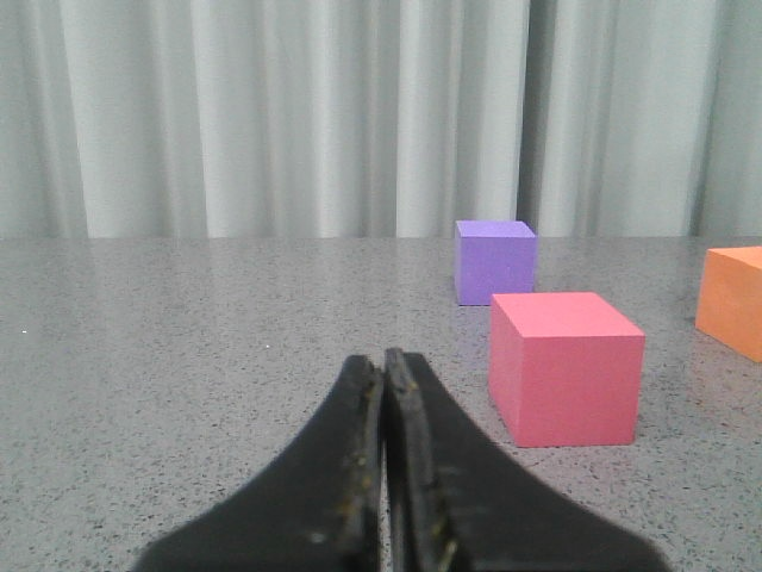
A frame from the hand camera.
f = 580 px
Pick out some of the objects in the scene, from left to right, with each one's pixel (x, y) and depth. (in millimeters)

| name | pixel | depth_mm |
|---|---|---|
| purple cube | [491, 256] | 478 |
| pink cube | [564, 368] | 287 |
| orange cube | [729, 310] | 412 |

